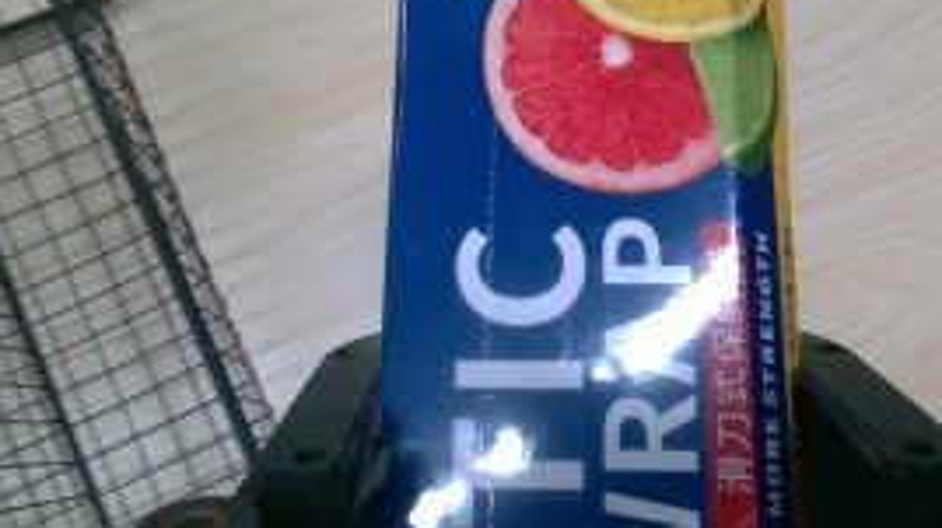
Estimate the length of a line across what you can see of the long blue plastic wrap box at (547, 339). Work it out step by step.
Real span ~ 4.7 cm
Edge pixels: (383, 339), (796, 339)
Apparent span = 796 - 383 = 413 px
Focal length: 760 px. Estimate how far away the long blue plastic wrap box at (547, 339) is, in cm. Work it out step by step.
Distance from the camera = focal length * real span / apparent span = 760 * 4.7 / 413 = 8.6 cm
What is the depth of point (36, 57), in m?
0.303
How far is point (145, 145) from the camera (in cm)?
30.4
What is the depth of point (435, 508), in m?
0.081
